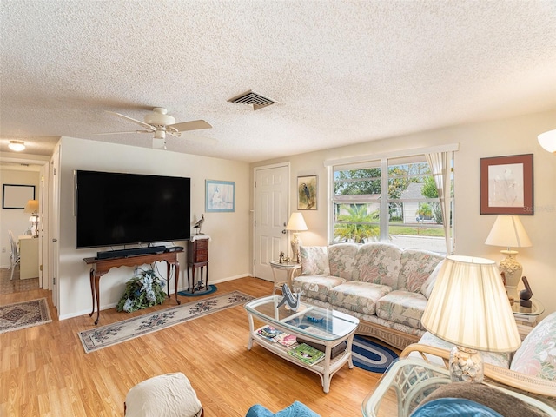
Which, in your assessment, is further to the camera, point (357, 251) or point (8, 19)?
point (357, 251)

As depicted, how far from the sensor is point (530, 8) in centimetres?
125

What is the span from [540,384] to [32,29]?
2.96m

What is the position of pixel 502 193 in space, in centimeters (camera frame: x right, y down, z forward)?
(236, -16, 278)

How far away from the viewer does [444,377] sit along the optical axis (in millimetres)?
1316

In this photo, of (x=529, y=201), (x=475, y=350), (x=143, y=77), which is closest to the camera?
(x=475, y=350)

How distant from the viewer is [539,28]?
139 centimetres

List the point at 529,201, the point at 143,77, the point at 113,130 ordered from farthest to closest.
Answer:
the point at 113,130 → the point at 529,201 → the point at 143,77

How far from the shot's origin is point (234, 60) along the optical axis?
1.71 meters

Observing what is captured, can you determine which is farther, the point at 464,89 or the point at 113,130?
the point at 113,130

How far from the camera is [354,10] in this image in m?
1.28

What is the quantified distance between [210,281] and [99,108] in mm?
3440

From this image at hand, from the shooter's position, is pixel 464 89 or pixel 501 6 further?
pixel 464 89

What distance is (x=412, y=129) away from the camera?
3.20 metres

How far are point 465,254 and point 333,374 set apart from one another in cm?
204

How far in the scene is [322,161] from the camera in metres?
4.38

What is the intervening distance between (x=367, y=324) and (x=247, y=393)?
1430mm

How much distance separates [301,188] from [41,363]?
12.7 ft

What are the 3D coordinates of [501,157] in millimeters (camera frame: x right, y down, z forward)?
(2351, -534, 2781)

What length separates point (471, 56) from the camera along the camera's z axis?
1.65 m

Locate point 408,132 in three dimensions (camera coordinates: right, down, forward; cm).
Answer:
(166, -96, 335)

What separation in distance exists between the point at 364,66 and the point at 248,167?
4038 millimetres

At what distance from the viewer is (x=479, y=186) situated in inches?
116
